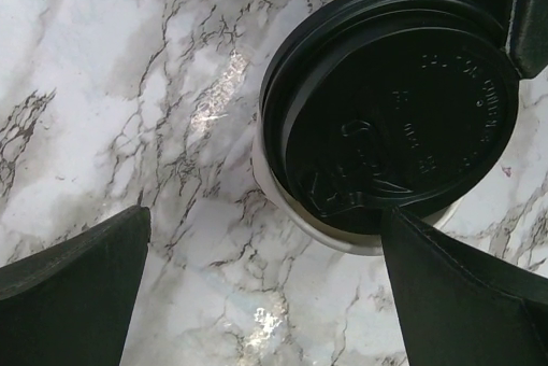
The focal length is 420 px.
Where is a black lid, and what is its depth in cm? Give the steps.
Location: (389, 93)
Opposite edges: (267, 148), (508, 60)
Span in pixels = √((508 − 267)² + (148 − 60)²) = 257 px
Actual span ≈ 7.8 cm
Distance = focal length × actual span / span in pixels = 420 × 7.8 / 257 = 12.7 cm
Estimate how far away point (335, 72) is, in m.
0.12
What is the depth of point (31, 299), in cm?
8.0
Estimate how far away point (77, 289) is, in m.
0.10
